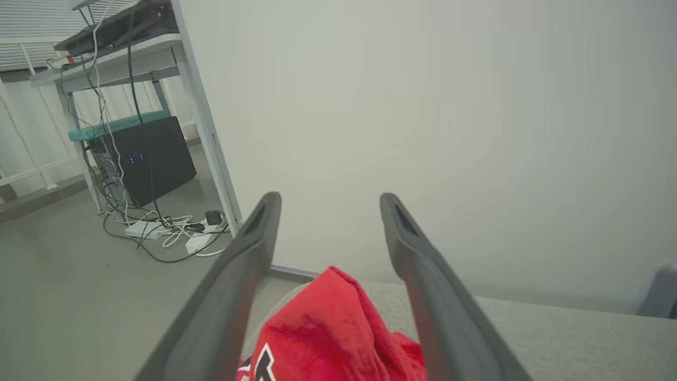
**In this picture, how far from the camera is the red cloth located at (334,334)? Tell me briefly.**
Close to 14.2 cm.

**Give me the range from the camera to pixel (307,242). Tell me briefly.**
Maybe 73.3 cm.

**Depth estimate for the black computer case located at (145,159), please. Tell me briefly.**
About 153.1 cm from the camera.

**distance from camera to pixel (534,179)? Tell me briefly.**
46.0 cm from the camera.

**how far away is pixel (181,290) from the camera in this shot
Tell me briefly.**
Depth: 88.0 cm.

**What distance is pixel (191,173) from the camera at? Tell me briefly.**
Close to 184.6 cm.

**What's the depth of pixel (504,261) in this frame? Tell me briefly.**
About 54.7 cm from the camera.

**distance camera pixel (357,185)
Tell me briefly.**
Approximately 59.6 cm.

